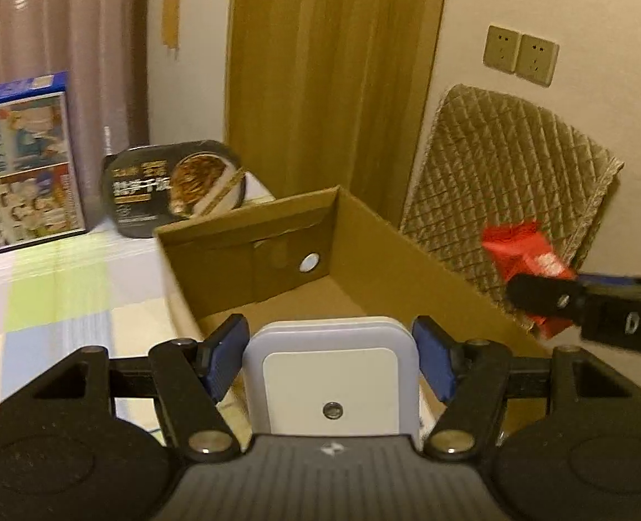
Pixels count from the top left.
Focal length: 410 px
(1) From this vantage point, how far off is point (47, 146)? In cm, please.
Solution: Somewhere near 44 cm.
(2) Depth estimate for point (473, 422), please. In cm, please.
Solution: I'd estimate 7 cm.
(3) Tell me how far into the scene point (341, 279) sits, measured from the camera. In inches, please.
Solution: I'd estimate 20 in.
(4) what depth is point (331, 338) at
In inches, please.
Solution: Point (331, 338) sits about 5 in away.
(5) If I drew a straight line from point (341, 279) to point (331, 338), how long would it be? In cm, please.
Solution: Somewhere around 39 cm.
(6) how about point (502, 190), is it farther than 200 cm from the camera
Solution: No.
